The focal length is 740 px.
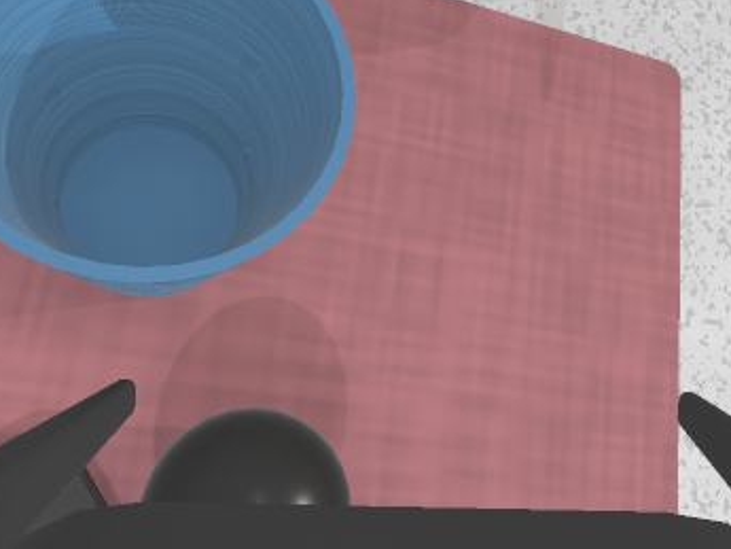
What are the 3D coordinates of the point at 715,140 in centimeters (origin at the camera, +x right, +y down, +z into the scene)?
(15.5, -5.9, 31.5)

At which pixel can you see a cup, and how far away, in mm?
(128, 85), 220 mm

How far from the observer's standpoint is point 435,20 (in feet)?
0.94

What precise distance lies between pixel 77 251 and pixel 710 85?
0.27 meters

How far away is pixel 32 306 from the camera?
0.762 ft

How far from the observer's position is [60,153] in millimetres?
225

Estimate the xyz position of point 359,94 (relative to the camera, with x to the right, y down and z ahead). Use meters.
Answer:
(-0.002, -0.067, 0.272)

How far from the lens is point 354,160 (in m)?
0.27

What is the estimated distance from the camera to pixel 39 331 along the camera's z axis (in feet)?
0.76

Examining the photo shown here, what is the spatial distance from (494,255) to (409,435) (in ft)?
0.24

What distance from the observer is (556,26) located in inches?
11.93

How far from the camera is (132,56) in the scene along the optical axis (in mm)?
207

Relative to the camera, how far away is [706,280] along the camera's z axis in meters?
0.30

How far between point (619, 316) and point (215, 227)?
157mm
